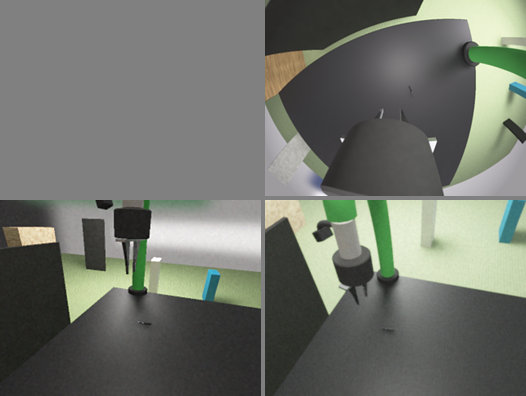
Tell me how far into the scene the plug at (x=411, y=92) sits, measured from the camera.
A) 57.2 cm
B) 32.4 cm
B
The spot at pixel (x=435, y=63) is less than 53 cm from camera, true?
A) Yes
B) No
A
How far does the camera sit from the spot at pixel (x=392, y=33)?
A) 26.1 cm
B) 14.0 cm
A
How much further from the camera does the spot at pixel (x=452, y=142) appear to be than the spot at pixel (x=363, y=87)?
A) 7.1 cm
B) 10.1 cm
B
